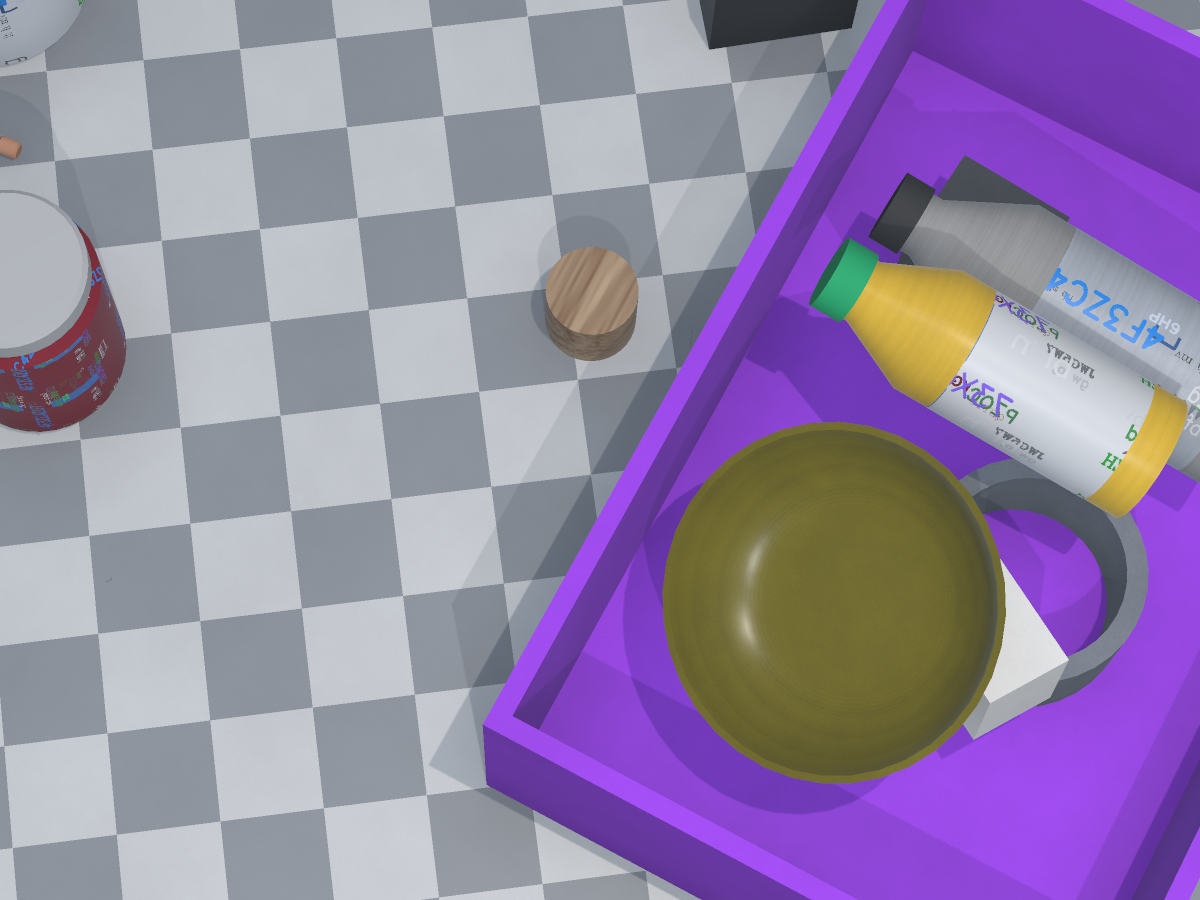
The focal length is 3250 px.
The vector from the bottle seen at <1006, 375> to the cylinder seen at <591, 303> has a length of 20cm.
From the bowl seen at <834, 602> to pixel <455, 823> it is 19cm.
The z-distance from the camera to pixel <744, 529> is 126cm.
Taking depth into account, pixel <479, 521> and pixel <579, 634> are 9cm apart.
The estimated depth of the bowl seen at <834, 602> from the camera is 126cm.
